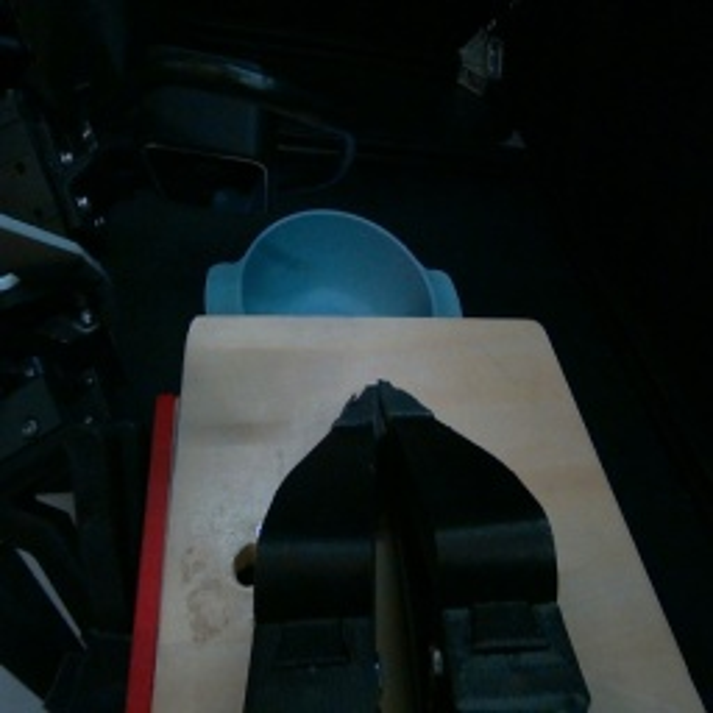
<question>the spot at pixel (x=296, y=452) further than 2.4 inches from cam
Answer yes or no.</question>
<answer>yes</answer>
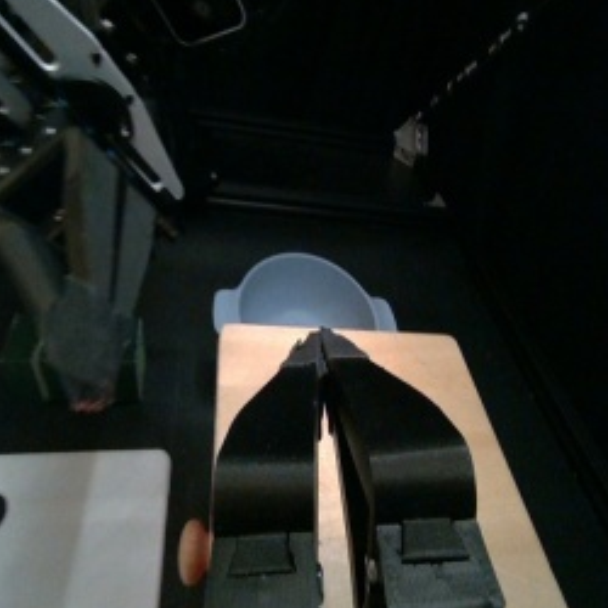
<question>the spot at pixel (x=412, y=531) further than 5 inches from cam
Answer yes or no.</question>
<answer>no</answer>
